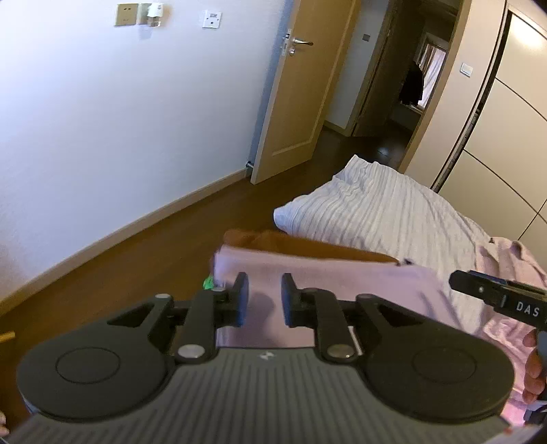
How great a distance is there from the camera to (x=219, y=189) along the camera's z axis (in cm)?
172.0

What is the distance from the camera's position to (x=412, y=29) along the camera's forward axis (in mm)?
2605

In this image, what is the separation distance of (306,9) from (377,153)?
2431 mm

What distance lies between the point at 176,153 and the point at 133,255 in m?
0.568

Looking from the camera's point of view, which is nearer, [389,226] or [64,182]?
[389,226]

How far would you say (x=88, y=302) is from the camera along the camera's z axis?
890 millimetres

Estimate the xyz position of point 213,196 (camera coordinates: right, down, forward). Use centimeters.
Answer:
(-36.0, -13.7, 165.7)

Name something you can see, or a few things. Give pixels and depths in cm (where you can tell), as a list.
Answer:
- striped pillow [383, 212]: 68.0 cm
- wardrobe [506, 130]
- lilac garment [325, 277]

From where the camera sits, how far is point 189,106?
3.613 feet

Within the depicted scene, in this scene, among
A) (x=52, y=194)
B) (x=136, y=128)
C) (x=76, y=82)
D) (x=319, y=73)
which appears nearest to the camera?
(x=76, y=82)

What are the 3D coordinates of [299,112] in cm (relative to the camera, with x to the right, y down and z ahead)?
(25.3, -81.6, 183.5)

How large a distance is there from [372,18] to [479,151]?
2176 millimetres

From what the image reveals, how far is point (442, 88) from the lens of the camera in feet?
4.560

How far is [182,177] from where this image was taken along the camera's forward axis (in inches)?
53.34

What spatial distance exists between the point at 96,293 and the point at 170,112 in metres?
0.905

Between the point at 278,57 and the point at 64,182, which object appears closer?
the point at 64,182

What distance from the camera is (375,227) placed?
23.34 inches

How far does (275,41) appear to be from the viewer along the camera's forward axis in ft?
4.125
